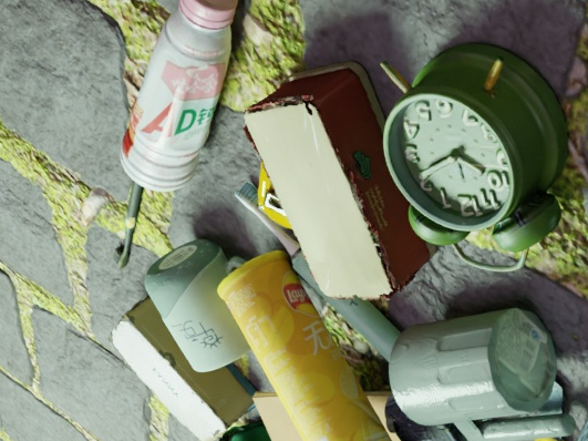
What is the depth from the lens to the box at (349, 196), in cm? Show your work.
Edges: (299, 74), (388, 296)
Real size parallel to the image plane ≈ 18.1 cm
Size in pixels = sqrt((388 - 299)^2 + (296 - 74)^2) = 239 px
Focal length ≈ 1020 px
Distance = focal length * real size / size in pixels = 1020 * 18.1 / 239 = 77.2 cm
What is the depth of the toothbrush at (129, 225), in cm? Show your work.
Edges: (138, 184), (119, 267)
Real size parallel to the image plane ≈ 8.6 cm
Size in pixels = sqrt((138 - 119)^2 + (267 - 184)^2) = 85 px
Distance = focal length * real size / size in pixels = 1020 * 8.6 / 85 = 103.2 cm
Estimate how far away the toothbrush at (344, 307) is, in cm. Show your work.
Edges: (234, 194), (391, 351)
Real size parallel to the image plane ≈ 19.3 cm
Size in pixels = sqrt((391 - 234)^2 + (351 - 194)^2) = 222 px
Distance = focal length * real size / size in pixels = 1020 * 19.3 / 222 = 88.7 cm
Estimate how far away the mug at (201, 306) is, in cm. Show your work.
Edges: (174, 248), (227, 365)
Real size parallel to the image plane ≈ 12.3 cm
Size in pixels = sqrt((227 - 174)^2 + (365 - 248)^2) = 128 px
Distance = focal length * real size / size in pixels = 1020 * 12.3 / 128 = 98.0 cm
